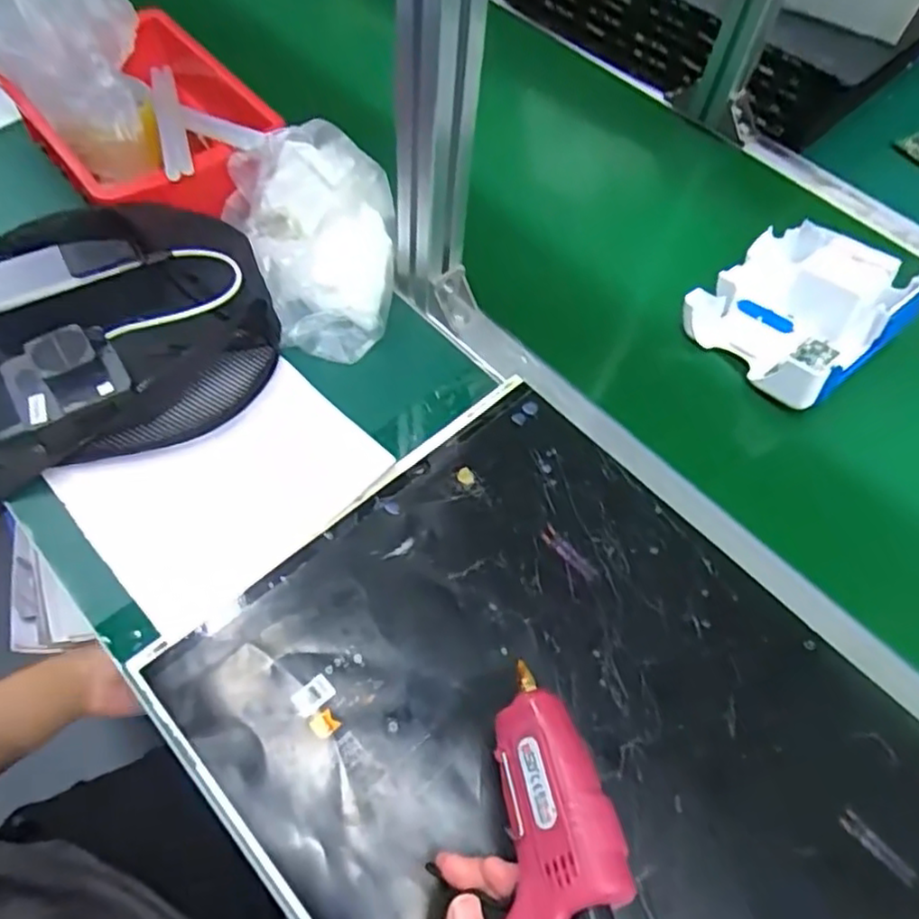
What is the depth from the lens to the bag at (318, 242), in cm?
57.0
